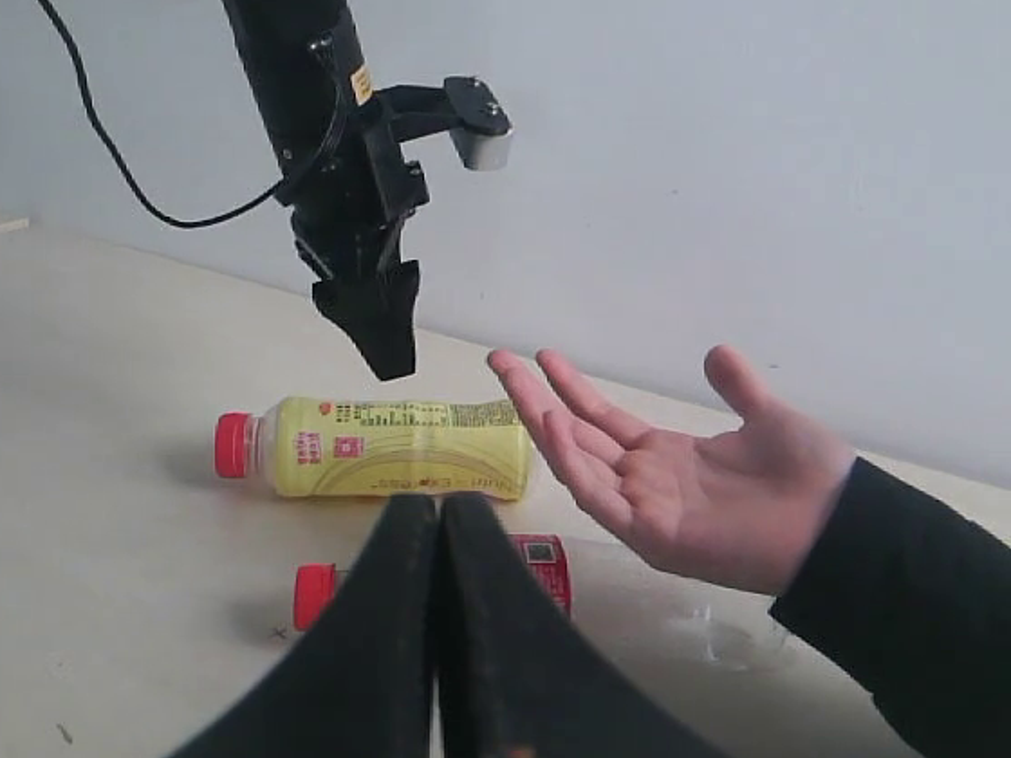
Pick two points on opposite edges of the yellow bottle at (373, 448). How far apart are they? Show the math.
Actual size ~ 5.6 cm
Edges: (372, 495), (374, 403)
Apparent size = sqrt((374 - 372)**2 + (495 - 403)**2) = 92 px
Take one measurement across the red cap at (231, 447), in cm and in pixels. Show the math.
Actual size ~ 3.8 cm
Edges: (229, 478), (234, 415)
Apparent size = sqrt((234 - 229)**2 + (478 - 415)**2) = 63 px
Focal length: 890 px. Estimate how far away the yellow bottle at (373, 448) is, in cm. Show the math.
Distance = focal length * actual size / apparent size = 890 * 5.6 / 92 = 54.2 cm
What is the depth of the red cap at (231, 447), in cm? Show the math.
Distance = focal length * actual size / apparent size = 890 * 3.8 / 63 = 53.7 cm
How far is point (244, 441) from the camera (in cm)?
53.9
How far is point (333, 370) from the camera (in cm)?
72.7
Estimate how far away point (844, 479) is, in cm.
33.9
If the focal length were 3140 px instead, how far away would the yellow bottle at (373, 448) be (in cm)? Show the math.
Distance = focal length * actual size / apparent size = 3140 * 5.6 / 92 = 191.1 cm
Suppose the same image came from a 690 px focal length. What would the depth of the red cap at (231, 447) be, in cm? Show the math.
Distance = focal length * actual size / apparent size = 690 * 3.8 / 63 = 41.6 cm
